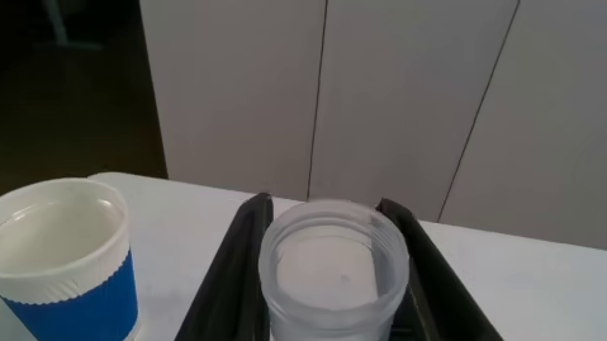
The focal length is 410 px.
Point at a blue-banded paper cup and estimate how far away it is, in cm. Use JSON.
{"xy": [43, 245], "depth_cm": 20.6}
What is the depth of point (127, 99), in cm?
225.9
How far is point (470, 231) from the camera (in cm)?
34.1
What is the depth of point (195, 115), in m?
1.023
